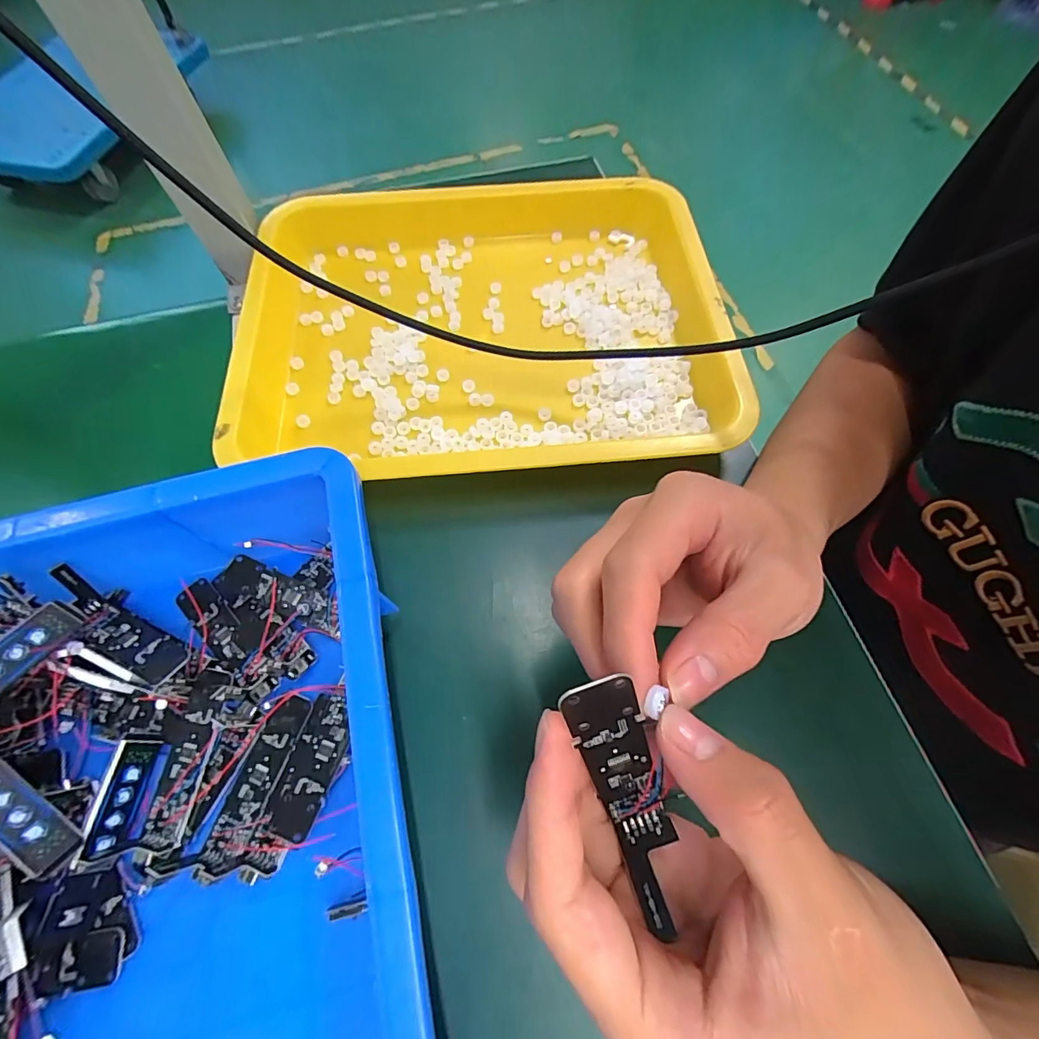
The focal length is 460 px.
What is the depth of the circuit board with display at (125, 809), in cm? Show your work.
Edges: (140, 739), (99, 863)
Physical size ≈ 6.0 cm
Apparent size = √((140 − 99)² + (863 − 739)²) = 131 px
Depth = focal length × physical size / apparent size = 460 × 6.0 / 131 = 21.1 cm
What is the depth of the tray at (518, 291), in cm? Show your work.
Edges: (214, 422), (756, 391)
Physical size ≈ 38.8 cm
Apparent size = √((756 − 214)² + (422 − 391)²) = 543 px
Depth = focal length × physical size / apparent size = 460 × 38.8 / 543 = 32.9 cm
